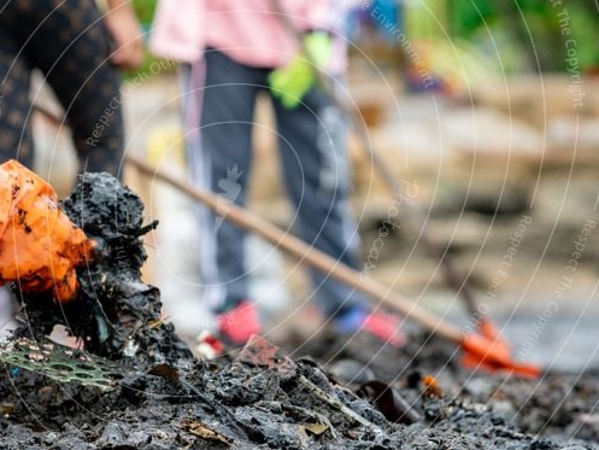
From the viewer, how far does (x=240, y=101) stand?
4549 millimetres

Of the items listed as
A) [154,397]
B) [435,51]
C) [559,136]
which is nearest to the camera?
[154,397]

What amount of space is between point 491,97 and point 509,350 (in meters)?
7.36

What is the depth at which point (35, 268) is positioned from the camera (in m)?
2.35

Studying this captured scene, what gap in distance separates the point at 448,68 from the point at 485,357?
9.08 meters

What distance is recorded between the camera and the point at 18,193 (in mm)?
2312

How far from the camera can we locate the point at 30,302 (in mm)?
2474

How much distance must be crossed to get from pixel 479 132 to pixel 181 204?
2743mm

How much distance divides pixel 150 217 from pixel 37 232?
1253mm

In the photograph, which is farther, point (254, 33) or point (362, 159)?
point (362, 159)

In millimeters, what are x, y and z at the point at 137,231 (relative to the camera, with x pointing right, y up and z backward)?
(-314, -12, -2512)

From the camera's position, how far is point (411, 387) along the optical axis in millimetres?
3165

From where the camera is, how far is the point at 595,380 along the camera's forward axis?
14.3 feet

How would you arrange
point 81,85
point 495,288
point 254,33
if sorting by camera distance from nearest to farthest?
point 81,85 → point 254,33 → point 495,288

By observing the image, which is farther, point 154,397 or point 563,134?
point 563,134

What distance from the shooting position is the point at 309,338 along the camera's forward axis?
4.72 m

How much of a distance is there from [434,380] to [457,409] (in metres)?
0.14

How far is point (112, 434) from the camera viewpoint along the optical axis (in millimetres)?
2181

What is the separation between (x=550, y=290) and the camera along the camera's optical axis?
8.01 meters

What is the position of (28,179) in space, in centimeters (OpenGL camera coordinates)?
(-50, 8, -236)

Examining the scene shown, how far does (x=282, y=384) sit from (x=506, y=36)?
17304 millimetres

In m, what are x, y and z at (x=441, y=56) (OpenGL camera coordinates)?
(1.45, 1.72, -13.34)

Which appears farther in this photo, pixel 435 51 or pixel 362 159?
pixel 435 51
